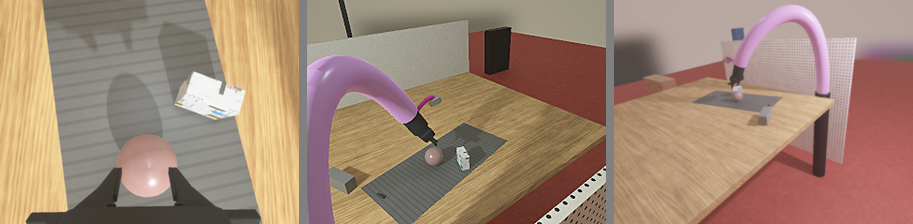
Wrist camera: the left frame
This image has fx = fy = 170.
From the camera's point of view, is the ball at 146,164 more than 8 centimetres away?
yes
what depth is the box at 209,96 at
Measure in cm. Digits only.
18.2
What's the z-distance of the spot at pixel 62,20 from the camera (cm)? Digits only.
24.6
From the camera, how far is the spot at pixel 50,14 (cm)? Digits only.
24.6
Compute the depth of the spot at pixel 55,49 in camera coordinates. Measure in cm. Digits only.
23.9
What depth would a depth sensor at the camera report for the spot at pixel 95,86 (cm)? Digits only.
23.5
